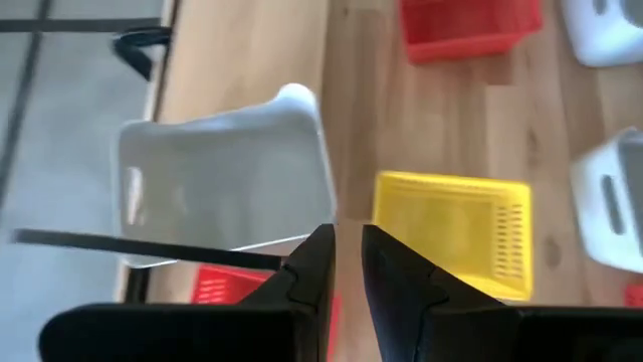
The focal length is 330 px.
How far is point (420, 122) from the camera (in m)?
0.404
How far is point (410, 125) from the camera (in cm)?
40.5
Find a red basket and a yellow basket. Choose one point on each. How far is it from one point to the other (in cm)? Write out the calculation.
Red basket: at (454, 28), depth ≈ 42.4 cm
Yellow basket: at (458, 217), depth ≈ 37.6 cm
Gap in the image plane ≈ 24.4 cm
Depth gap = 42.4 - 37.6 = 4.8 cm
Straight-line distance = √(gap in the image plane² + depth gap²) = √(24.4² + 4.8²) = 24.9 cm
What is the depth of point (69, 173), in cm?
140.5
